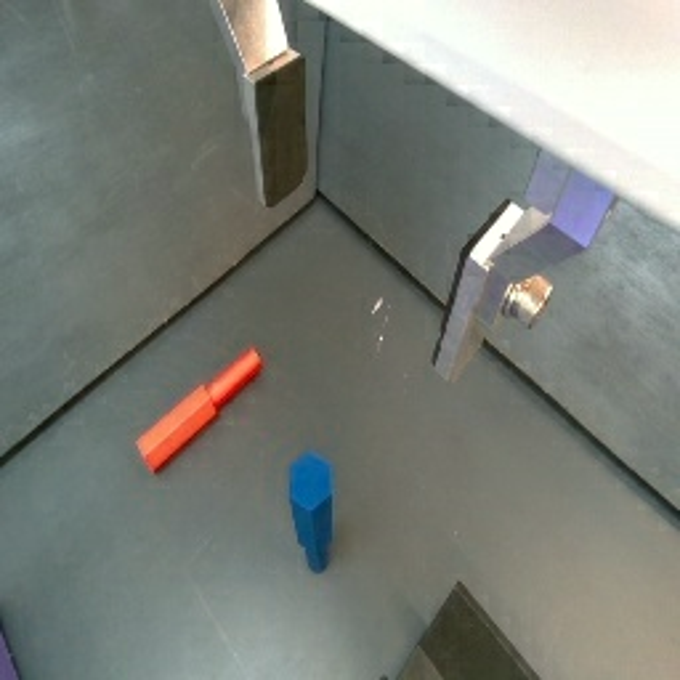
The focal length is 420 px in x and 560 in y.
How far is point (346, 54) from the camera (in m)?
0.370
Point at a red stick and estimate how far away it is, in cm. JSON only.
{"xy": [197, 415], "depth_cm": 30.8}
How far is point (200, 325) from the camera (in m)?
0.368
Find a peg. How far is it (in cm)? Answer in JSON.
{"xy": [309, 511], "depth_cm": 19.2}
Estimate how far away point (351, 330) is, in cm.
36.5
